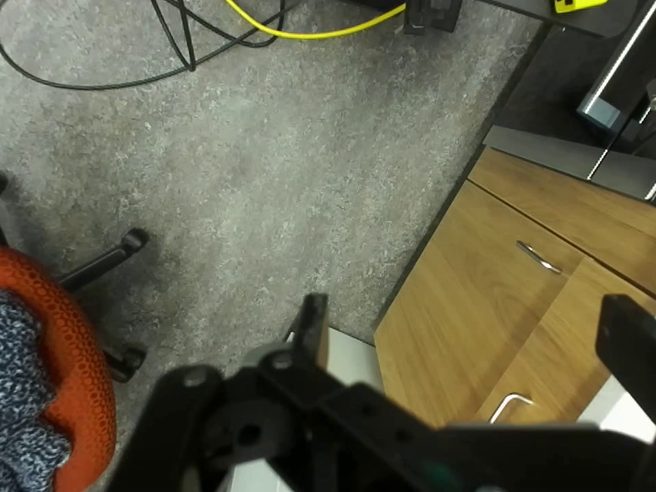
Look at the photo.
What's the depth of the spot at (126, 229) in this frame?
around 133 cm
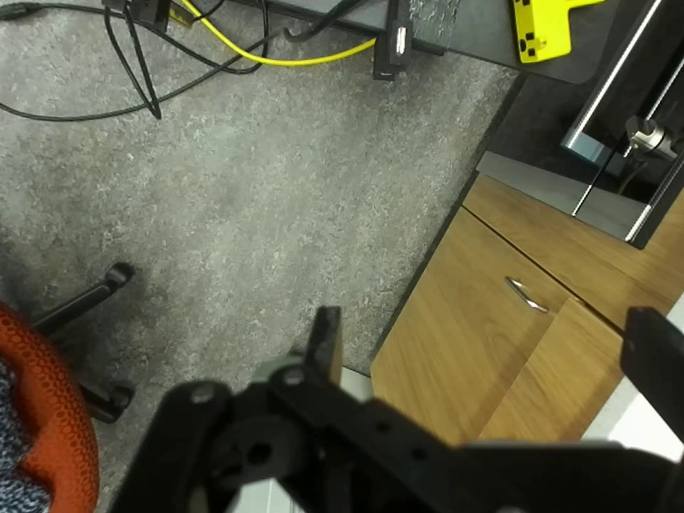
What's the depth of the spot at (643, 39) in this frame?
around 64 cm
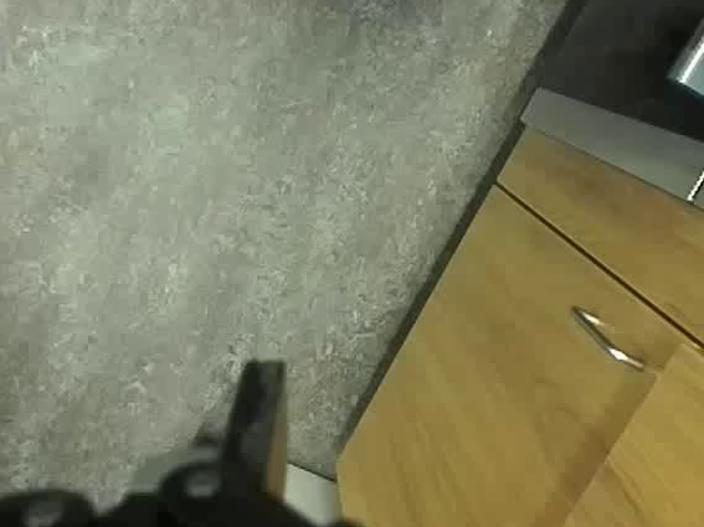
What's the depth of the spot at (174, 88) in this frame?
around 124 cm
